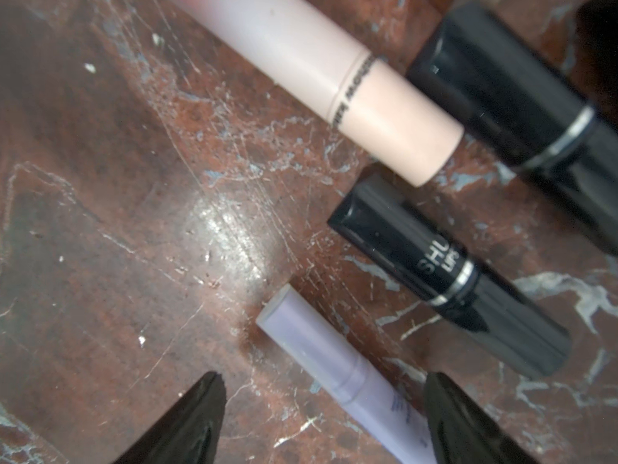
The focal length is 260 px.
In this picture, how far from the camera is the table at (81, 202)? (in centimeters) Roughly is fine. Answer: I'd estimate 10 centimeters.
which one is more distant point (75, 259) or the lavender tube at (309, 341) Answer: Point (75, 259).
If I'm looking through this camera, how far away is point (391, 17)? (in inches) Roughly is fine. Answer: Approximately 3 inches.
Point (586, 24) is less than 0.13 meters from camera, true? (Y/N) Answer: Y
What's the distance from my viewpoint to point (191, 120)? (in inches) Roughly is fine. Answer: Its depth is about 4 inches.
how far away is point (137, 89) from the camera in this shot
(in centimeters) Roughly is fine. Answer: Close to 9 centimeters.
